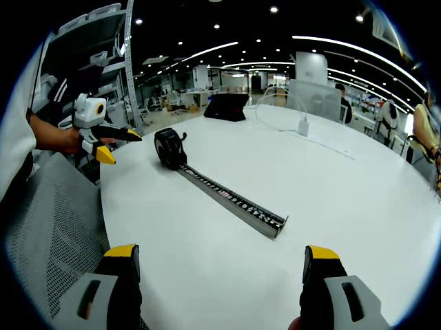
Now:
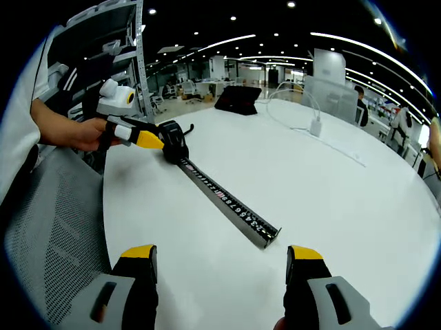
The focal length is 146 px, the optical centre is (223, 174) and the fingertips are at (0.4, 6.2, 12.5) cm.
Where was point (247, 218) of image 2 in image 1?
[254, 213]
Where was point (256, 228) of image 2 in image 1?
[265, 220]
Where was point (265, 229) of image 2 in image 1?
[273, 220]
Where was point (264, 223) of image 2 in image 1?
[271, 214]
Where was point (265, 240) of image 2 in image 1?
[275, 229]
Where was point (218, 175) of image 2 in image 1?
[219, 177]
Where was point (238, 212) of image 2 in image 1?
[244, 208]
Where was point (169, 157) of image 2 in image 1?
[168, 163]
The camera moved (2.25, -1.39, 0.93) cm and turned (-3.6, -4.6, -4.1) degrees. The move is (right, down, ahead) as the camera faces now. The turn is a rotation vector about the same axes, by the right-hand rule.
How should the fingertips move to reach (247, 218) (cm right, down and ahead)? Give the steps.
Match in image 1: (254, 213)
Lens distortion: too large to triangulate
Depth by eye ≈ 17.9 cm
Right of the camera ≈ 3.1 cm
Down from the camera ≈ 5.7 cm
From the fingertips = (right, down, depth) - fingertips = (3.1, 5.7, 17.9) - (0.4, 6.2, 12.5) = (2.7, -0.5, 5.4) cm
Between the fingers? no
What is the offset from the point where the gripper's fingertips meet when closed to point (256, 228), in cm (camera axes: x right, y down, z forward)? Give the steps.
Match in image 1: (265, 220)
Lens distortion: small
Corrected for the turn = (265, 220) rotated by (3.6, 4.6, 4.1) degrees = (274, 214)
Disparity in x = 274 - 256 = 18 px
Pixels from centre = 274 - 223 = 51 px
Depth = (focal length × move right - pixels from centre × move ahead) / disparity = (146 × 2.25 - 51 × 0.93) / 18 = (328.5 - 47.43) / 18 = 281.07 / 18 = 15.6 cm
Right of the camera ≈ 3.8 cm
Down from the camera ≈ 6.2 cm
From the fingertips = (right, down, depth) - fingertips = (3.8, 6.2, 15.6) - (0.4, 6.2, 12.5) = (3.4, 0.0, 3.1) cm
Between the fingers? no
